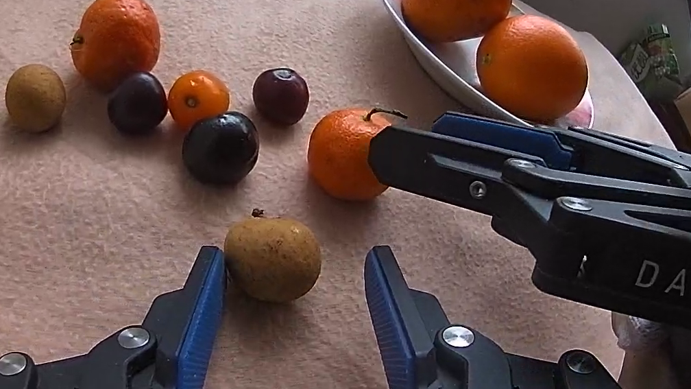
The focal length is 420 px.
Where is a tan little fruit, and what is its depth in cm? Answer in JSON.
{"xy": [271, 257], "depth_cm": 11.6}
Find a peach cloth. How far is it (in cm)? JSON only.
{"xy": [9, 239], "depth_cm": 11.1}
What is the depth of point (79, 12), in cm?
18.8
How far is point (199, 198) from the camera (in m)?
0.144
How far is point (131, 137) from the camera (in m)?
0.152
